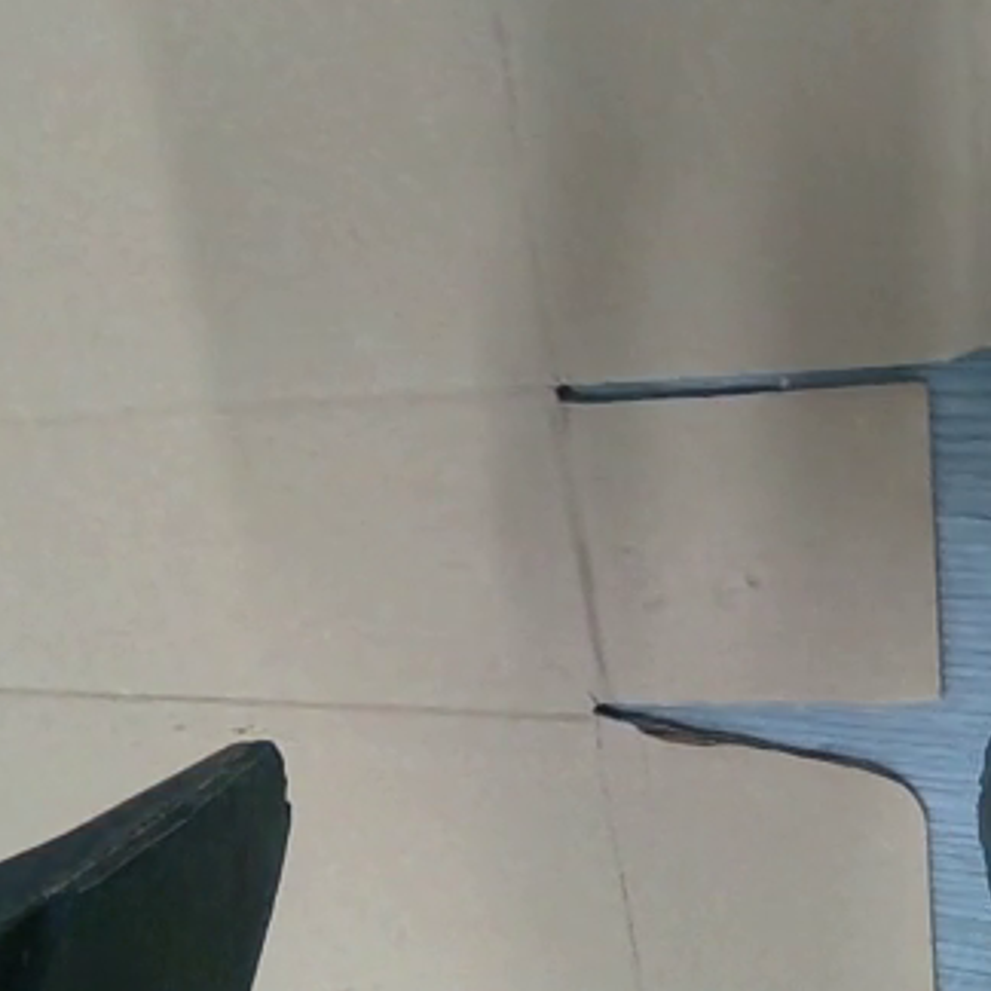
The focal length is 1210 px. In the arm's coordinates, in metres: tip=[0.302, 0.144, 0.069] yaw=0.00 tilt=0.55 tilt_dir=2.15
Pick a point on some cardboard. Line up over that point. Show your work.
Cardboard: pixel (760, 524)
Going straight down, the gripper lands at: (734, 589)
Gap right in the image ≈ 0.004 m
Gap up in the image ≈ 0.012 m
Image right, in the arm's axes = (cos(yaw), sin(yaw)) = (cos(0.00), sin(0.00)) = (1.000, 0.000)
Image up, in the arm's axes = (-sin(yaw), cos(yaw)) = (0.000, 1.000)
Move = gap right × image right + gap up × image up = 0.004 × (1.000, 0.000) + 0.012 × (0.000, 1.000) = (0.004, 0.012) m
Target = tip + move = (0.302, 0.144) + (0.004, 0.012) = (0.306, 0.156) m
Length of the move = √(0.004² + 0.012²) = 0.013 m
Lined up to begin with (within 0.02 m)? 0.013 < 0.02, so yes
